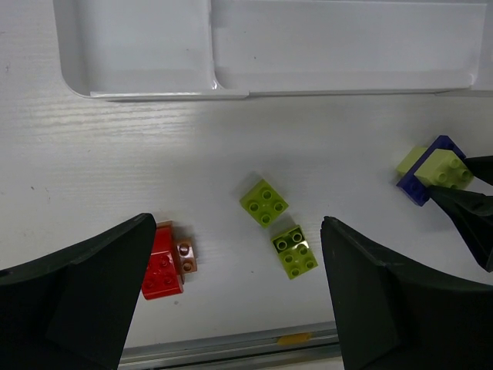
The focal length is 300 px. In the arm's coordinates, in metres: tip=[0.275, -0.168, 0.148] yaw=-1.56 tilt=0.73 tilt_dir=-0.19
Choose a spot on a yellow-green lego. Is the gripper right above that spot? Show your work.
Yellow-green lego: at (444, 169)
Where the gripper would land: (216, 180)
Error right in the image ≈ 0.195 m
Error up in the image ≈ 0.013 m
Image right, in the arm's axes = (cos(yaw), sin(yaw)) = (cos(-1.56), sin(-1.56)) = (0.011, -1.000)
Image up, in the arm's axes = (-sin(yaw), cos(yaw)) = (1.000, 0.011)
Move = error right × image right + error up × image up = 0.195 × (0.011, -1.000) + 0.013 × (1.000, 0.011) = (0.015, -0.195) m
Goal = tip + move = (0.275, -0.168) + (0.015, -0.195) = (0.290, -0.363) m
Distance to move = √(0.015² + (-0.195)²) = 0.196 m
Lined up (within 0.02 m)? 0.196 ≥ 0.02, so no
